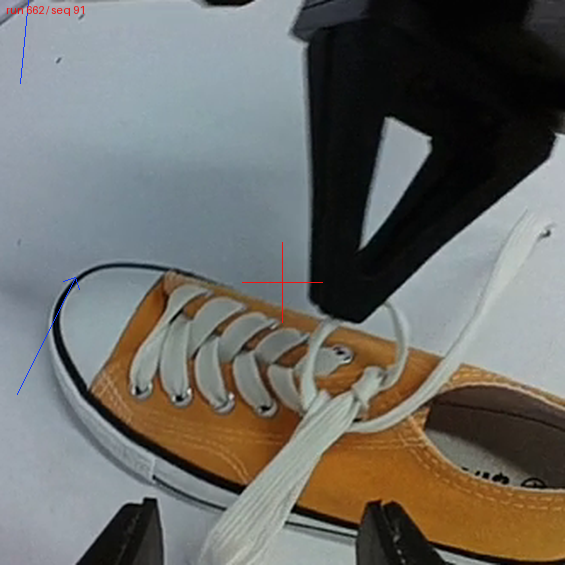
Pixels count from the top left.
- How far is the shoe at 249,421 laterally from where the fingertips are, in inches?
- 0.3 inches left
